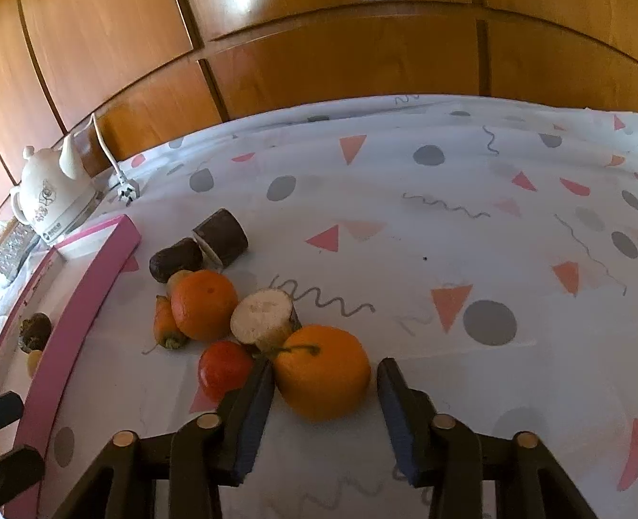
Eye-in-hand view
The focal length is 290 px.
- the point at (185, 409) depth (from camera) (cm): 12.6
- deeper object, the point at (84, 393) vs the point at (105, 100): point at (105, 100)
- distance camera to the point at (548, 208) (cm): 17.8
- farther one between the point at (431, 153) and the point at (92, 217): point at (92, 217)
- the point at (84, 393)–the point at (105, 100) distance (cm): 49.2
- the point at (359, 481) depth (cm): 9.1
